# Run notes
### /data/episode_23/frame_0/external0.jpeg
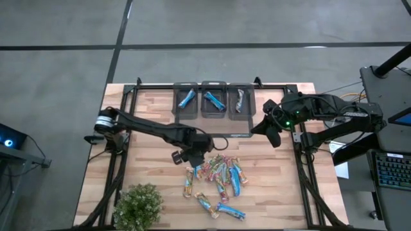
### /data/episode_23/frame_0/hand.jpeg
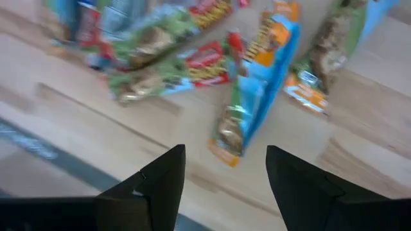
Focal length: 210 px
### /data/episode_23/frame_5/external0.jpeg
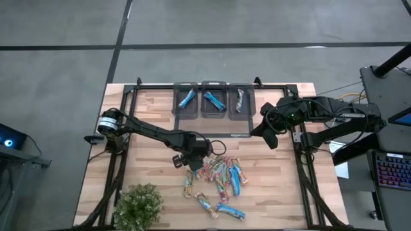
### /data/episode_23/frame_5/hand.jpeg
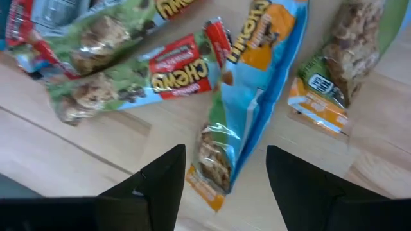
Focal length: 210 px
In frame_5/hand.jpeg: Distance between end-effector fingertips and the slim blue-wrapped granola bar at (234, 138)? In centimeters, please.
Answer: 1.1 cm
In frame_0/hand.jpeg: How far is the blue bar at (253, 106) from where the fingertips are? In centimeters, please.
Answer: 6.7 cm
